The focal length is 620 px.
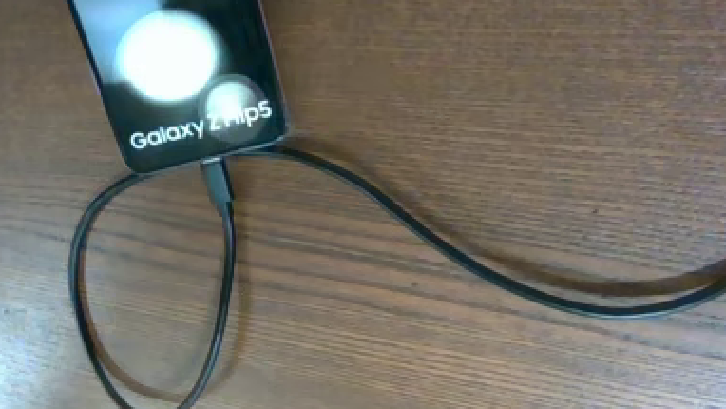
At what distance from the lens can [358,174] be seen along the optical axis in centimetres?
25.3

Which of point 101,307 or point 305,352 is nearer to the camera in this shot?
point 305,352

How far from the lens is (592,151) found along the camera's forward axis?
232 mm

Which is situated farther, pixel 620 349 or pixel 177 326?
pixel 177 326

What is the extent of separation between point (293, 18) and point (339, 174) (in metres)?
0.065

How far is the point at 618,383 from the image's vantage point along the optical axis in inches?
9.57

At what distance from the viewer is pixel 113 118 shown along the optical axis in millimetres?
250

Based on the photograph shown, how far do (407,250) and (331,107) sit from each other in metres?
0.065

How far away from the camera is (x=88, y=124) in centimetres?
28.0

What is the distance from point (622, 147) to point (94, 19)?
204 mm

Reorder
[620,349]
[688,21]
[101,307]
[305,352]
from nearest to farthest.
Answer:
[688,21], [620,349], [305,352], [101,307]

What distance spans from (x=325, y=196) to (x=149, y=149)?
0.078 metres

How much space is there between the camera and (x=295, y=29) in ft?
0.817

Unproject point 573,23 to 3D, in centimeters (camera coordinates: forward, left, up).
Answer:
(22.6, -7.0, 6.2)

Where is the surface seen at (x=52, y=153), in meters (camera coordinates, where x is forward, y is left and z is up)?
(0.288, 0.154, 0.026)

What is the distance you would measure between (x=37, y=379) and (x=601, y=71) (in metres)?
0.309

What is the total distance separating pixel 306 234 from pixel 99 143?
111mm

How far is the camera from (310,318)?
269 millimetres

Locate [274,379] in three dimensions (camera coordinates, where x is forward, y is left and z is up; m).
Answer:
(0.278, 0.041, -0.080)

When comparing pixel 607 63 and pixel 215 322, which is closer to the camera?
pixel 607 63

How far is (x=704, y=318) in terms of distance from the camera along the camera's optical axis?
23.2 cm

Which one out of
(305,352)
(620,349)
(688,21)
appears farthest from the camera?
(305,352)

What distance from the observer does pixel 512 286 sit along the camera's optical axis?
0.244m
